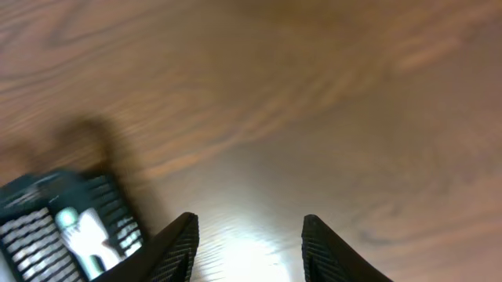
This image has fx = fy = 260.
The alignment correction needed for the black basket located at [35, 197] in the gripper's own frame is 272 mm left and 128 mm down.
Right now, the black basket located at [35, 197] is 354 mm from the gripper tips.
